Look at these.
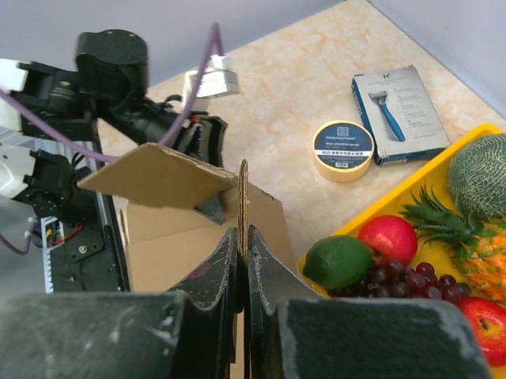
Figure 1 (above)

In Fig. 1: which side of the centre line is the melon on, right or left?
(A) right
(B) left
A
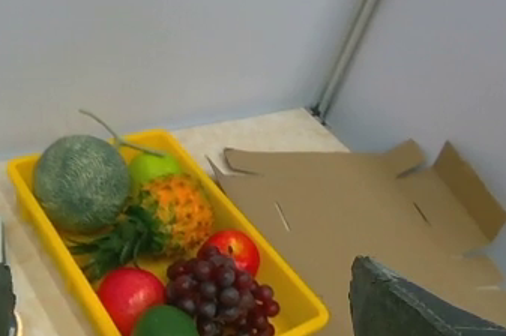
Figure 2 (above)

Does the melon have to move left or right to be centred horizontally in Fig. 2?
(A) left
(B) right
B
